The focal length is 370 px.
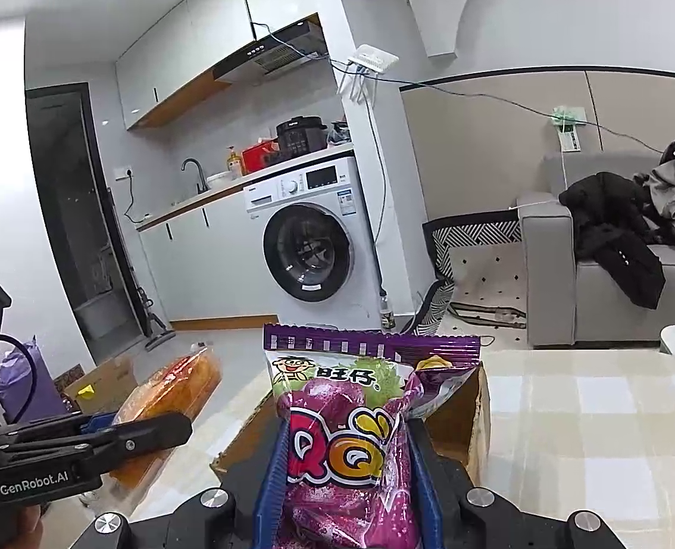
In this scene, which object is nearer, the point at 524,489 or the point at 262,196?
the point at 524,489

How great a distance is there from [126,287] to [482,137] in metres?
3.17

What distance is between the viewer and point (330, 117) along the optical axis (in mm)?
2763

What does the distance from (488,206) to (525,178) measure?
14.17 inches

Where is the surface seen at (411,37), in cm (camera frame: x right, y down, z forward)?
(56.1, -193.5, 244.5)

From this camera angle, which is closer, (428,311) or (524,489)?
(524,489)

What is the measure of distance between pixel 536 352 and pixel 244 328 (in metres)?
2.62

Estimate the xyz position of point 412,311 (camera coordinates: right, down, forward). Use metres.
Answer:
(0.436, 0.209, 2.098)

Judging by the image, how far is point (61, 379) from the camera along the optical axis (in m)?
1.41

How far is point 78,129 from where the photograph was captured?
260.8 centimetres

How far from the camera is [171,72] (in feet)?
8.39

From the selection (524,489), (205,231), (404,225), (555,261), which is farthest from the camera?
(205,231)

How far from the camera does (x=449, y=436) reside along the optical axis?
35.2 cm

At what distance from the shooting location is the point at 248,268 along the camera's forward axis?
2.60 meters

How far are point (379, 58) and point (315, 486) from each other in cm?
196.9

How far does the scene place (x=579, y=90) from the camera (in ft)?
6.55

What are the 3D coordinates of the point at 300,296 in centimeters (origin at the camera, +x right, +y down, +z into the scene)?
(-23.3, 13.9, 229.1)

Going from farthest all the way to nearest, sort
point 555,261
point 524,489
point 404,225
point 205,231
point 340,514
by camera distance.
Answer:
point 205,231, point 404,225, point 555,261, point 524,489, point 340,514

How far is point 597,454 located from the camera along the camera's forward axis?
0.913 ft

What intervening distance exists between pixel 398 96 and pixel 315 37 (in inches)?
30.20

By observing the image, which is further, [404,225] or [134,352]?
[134,352]

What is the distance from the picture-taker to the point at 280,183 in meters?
2.25

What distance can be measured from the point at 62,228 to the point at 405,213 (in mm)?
3276
